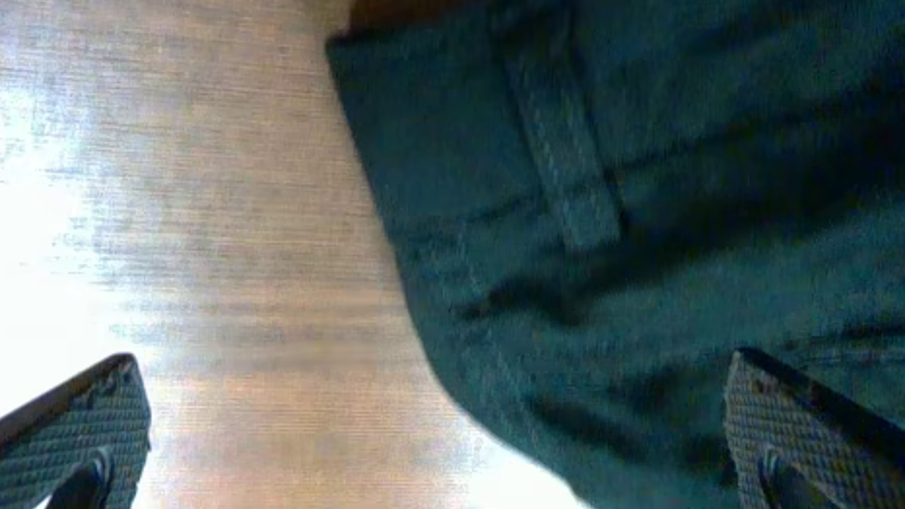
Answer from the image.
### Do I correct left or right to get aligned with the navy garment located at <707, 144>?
right

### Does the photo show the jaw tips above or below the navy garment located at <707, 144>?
below

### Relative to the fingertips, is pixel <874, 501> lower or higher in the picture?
lower

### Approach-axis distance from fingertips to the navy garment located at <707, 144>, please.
about 44mm

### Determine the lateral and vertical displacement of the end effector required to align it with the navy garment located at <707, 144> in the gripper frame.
54mm right, then 20mm up

